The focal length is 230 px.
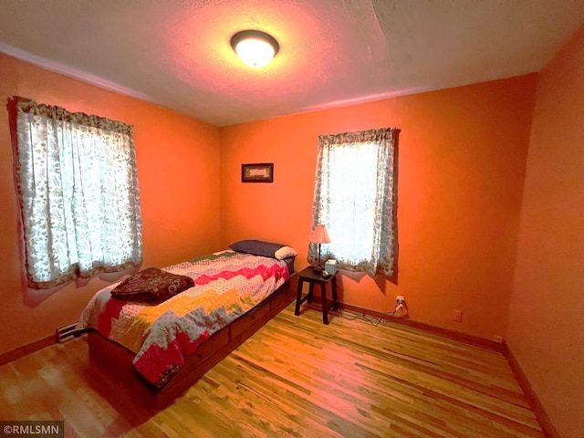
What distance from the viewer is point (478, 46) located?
1.56 m

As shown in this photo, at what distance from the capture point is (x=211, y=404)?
1527 mm

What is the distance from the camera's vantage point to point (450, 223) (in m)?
2.24

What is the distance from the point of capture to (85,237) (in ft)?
7.03

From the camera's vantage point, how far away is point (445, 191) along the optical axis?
224 centimetres

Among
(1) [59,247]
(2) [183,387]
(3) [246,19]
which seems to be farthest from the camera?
(1) [59,247]

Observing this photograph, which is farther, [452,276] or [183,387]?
[452,276]

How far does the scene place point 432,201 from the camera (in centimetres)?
231

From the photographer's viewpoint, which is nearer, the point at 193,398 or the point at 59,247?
the point at 193,398

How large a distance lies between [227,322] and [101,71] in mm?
2490

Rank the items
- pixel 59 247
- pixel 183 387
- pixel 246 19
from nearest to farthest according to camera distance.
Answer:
pixel 246 19, pixel 183 387, pixel 59 247

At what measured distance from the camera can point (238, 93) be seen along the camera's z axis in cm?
239

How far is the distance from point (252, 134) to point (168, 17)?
1.98 metres

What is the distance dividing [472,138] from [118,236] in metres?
3.66

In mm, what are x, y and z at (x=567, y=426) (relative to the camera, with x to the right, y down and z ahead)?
(1500, 1132, 1229)

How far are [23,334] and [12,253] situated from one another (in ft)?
2.32

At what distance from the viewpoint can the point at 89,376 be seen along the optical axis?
5.64 ft

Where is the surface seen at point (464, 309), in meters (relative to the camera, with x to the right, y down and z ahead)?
(1.71, 0.90, 2.23)

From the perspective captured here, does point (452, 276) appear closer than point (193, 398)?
No

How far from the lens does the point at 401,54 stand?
5.51 ft

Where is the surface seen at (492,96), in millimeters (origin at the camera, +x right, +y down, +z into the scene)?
(1785, -1094, 2008)

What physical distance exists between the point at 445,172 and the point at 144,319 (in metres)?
2.88

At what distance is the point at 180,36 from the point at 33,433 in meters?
2.60
